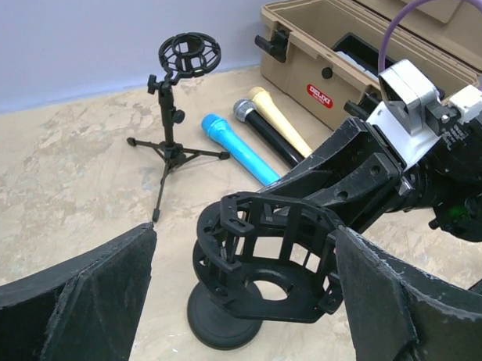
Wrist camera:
Question: Do we move right or left to line up with the shock mount at x=188, y=54?
Answer: Left, judging by the image.

Question: Is the shock mount at x=188, y=54 still farther away than 200 millimeters along the line the tool tip is pointing? (yes/no)
Answer: Yes

Question: What's the depth to the round-base black stand at x=223, y=331?
Answer: The depth is 453 millimeters.

